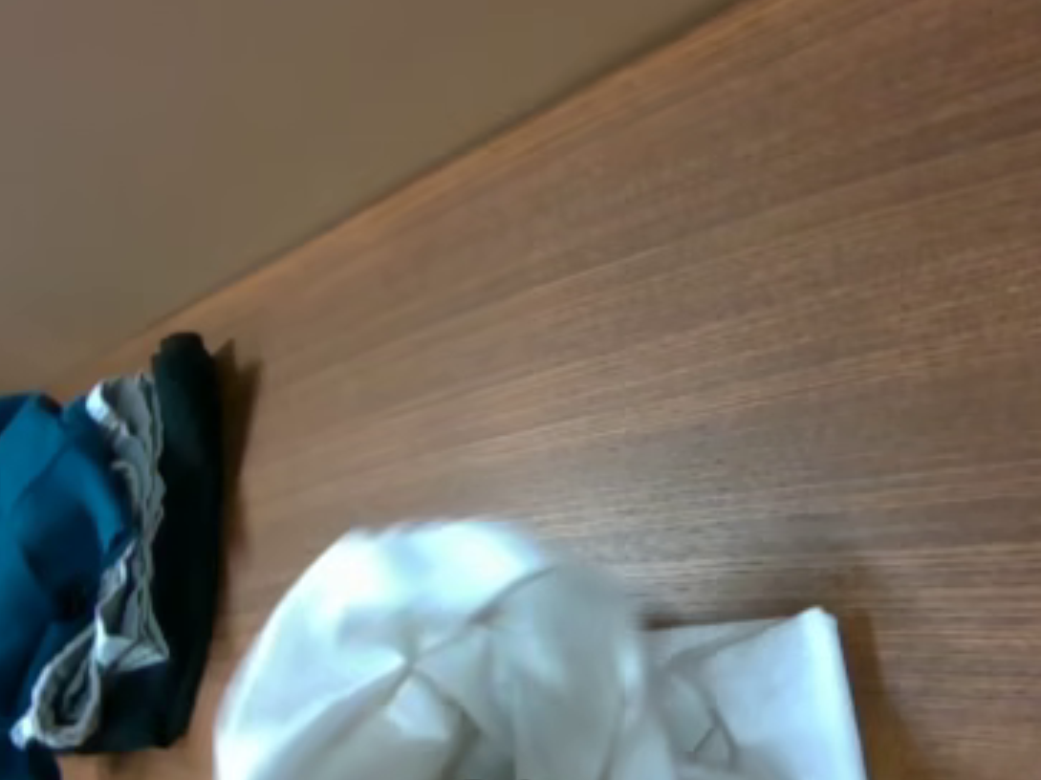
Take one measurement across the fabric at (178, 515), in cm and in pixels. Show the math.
True size ~ 25.5 cm
Endpoints: (130, 750), (212, 357)
Size in the image = sqrt((212 - 130)**2 + (750 - 357)**2) = 401 px
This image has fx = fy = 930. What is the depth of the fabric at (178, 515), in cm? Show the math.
Depth = focal length * true size / size in the image = 930 * 25.5 / 401 = 59.1 cm
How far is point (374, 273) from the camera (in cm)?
53.0
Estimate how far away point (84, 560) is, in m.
0.563
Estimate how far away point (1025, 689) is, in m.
0.256
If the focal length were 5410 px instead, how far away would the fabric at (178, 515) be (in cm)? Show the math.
Depth = focal length * true size / size in the image = 5410 * 25.5 / 401 = 344.0 cm
